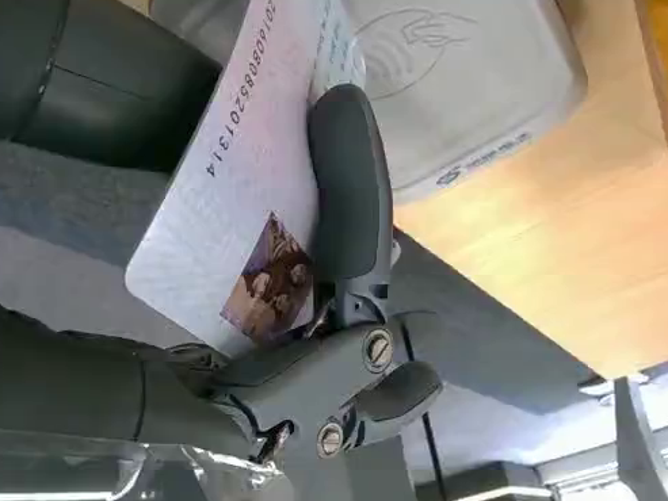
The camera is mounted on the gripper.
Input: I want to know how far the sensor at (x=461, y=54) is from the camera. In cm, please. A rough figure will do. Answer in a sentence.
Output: The range from the camera to the sensor at (x=461, y=54) is 16 cm.
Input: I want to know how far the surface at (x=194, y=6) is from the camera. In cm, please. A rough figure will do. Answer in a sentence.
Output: The range from the camera to the surface at (x=194, y=6) is 14 cm.
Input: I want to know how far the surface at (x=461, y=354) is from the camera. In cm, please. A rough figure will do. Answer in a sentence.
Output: The range from the camera to the surface at (x=461, y=354) is 260 cm.
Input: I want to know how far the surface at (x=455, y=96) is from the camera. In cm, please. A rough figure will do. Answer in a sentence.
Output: The range from the camera to the surface at (x=455, y=96) is 17 cm.
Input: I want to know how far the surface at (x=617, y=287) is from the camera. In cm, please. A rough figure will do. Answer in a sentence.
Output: The range from the camera to the surface at (x=617, y=287) is 39 cm.
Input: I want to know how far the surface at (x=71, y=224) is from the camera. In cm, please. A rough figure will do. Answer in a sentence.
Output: The range from the camera to the surface at (x=71, y=224) is 135 cm.
